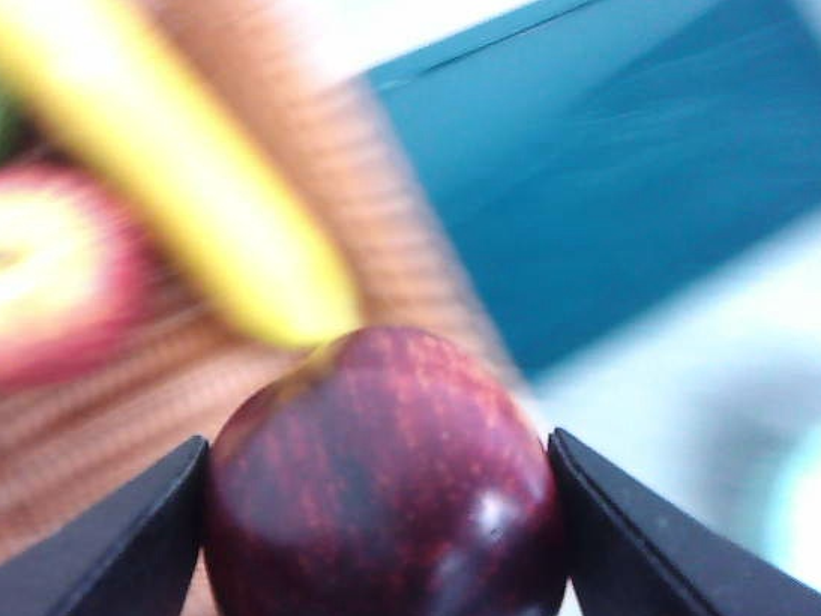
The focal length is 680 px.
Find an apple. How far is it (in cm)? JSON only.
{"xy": [381, 511], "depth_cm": 9.6}
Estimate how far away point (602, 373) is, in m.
0.307
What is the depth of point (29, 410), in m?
0.257
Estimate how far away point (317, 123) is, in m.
0.247
